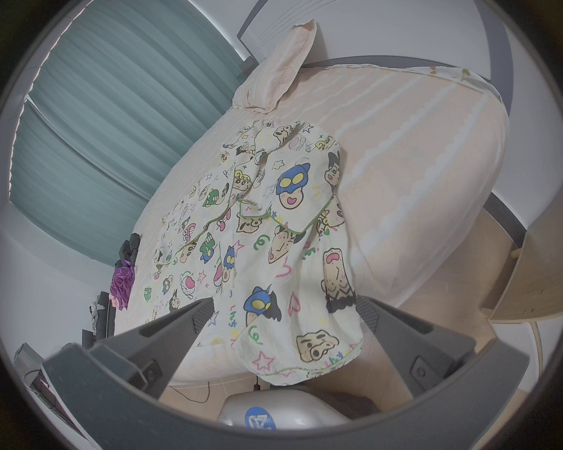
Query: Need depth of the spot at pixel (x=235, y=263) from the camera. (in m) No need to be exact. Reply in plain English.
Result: Seen from the camera, the spot at pixel (x=235, y=263) lies at a depth of 0.19 metres.
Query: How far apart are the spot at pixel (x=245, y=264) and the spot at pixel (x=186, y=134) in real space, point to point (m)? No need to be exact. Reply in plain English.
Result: Measured point to point, the spot at pixel (x=245, y=264) and the spot at pixel (x=186, y=134) are 1.68 metres apart.
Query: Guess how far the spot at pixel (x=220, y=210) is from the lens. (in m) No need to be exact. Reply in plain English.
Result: The spot at pixel (x=220, y=210) lies at roughly 0.28 metres from the camera.
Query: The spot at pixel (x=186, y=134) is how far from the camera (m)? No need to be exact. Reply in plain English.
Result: The depth of the spot at pixel (x=186, y=134) is 1.21 metres.
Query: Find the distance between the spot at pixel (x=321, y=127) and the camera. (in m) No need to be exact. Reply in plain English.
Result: Judging by eye, the spot at pixel (x=321, y=127) is 0.26 metres from the camera.
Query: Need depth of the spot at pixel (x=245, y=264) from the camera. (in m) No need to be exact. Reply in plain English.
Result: From the lens, the spot at pixel (x=245, y=264) is about 0.18 metres away.
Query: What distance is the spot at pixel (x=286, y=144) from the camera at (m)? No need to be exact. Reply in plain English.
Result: Judging by eye, the spot at pixel (x=286, y=144) is 0.27 metres from the camera.
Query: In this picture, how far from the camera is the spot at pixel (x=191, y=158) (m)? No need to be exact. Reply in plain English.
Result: The distance between the lens and the spot at pixel (x=191, y=158) is 0.78 metres.
